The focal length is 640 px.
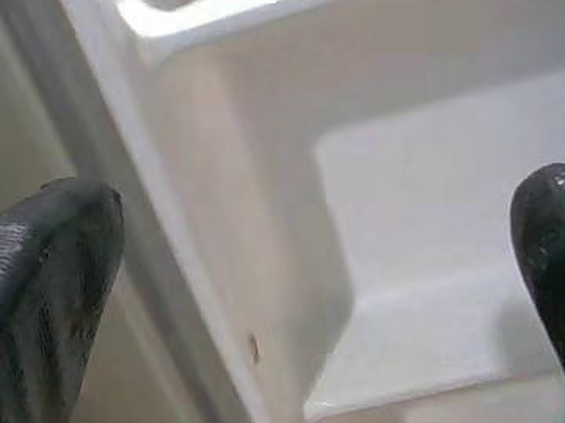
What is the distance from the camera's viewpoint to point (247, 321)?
0.979 feet

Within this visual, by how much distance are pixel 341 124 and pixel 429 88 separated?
4.7cm

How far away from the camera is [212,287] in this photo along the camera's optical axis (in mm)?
279

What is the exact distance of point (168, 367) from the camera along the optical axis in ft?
1.457

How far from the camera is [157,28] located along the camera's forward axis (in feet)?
0.739

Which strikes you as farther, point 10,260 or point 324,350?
point 324,350

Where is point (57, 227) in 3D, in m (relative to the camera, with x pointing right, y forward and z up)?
(-0.027, 0.076, -0.002)

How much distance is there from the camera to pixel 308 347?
34.5 centimetres

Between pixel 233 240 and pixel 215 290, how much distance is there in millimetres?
25

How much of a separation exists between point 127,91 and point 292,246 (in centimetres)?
13.5

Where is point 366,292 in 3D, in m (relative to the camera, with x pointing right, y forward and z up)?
(0.048, 0.375, -0.047)

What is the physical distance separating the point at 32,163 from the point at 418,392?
0.818 feet

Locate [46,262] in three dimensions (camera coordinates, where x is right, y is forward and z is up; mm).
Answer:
(-27, 72, -6)

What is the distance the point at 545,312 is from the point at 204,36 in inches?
6.71

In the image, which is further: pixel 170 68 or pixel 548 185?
pixel 170 68

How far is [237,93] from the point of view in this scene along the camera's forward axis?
30.6 cm

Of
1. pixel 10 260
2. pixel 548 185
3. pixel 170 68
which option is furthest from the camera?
pixel 170 68

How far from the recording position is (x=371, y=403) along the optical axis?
0.334 m

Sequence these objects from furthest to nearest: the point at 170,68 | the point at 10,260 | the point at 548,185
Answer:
the point at 170,68 → the point at 548,185 → the point at 10,260

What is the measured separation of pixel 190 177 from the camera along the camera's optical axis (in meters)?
0.263

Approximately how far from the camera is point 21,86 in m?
0.333

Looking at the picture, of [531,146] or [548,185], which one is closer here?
[548,185]

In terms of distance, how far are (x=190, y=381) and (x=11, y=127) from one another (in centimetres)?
20.8
